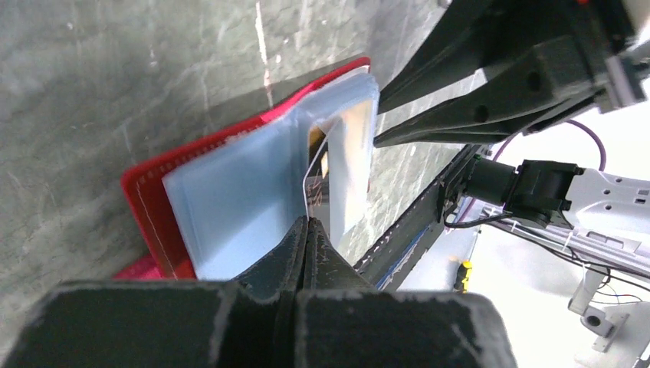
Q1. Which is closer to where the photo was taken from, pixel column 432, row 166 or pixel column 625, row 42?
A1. Pixel column 625, row 42.

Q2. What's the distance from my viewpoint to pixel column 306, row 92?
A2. Roughly 17.2 centimeters.

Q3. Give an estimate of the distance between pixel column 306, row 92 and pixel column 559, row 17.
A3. Roughly 11.1 centimeters.

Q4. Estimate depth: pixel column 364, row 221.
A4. Roughly 28.9 centimeters.

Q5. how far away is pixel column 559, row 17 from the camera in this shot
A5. Roughly 12.4 centimeters.

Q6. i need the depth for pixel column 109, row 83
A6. Roughly 10.4 centimeters.

